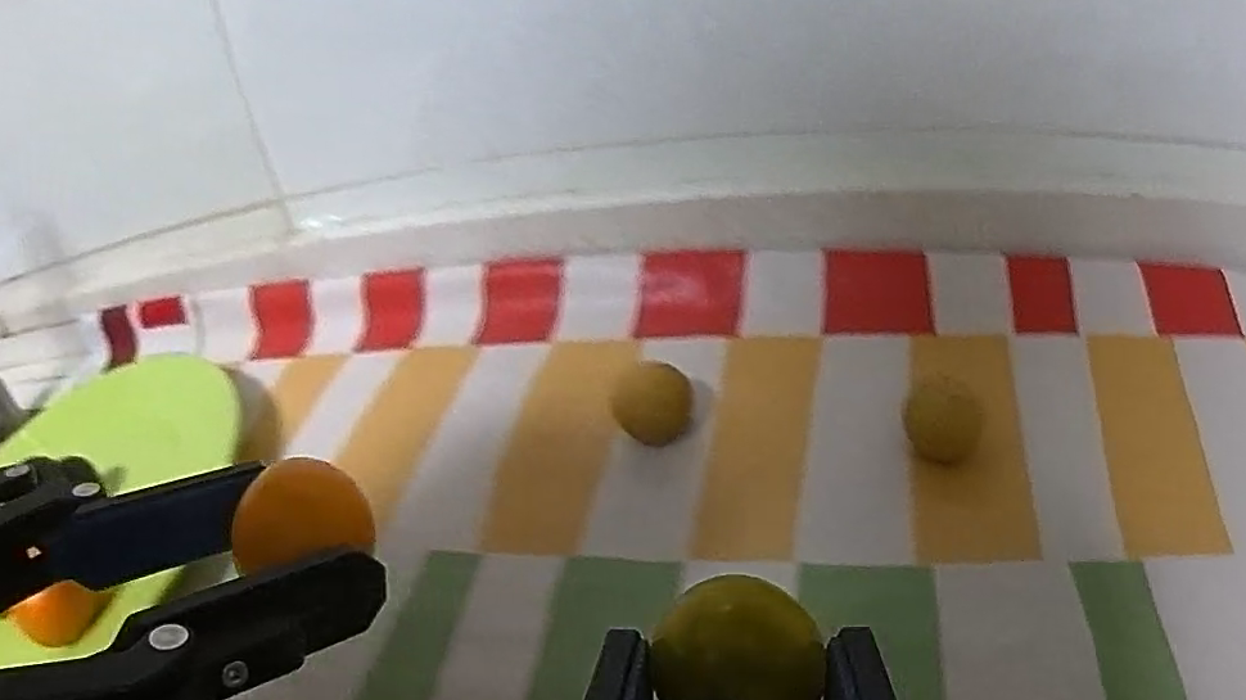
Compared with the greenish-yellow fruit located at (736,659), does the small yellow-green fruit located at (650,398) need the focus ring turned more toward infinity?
Yes
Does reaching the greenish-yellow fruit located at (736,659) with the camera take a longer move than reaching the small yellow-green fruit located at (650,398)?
No
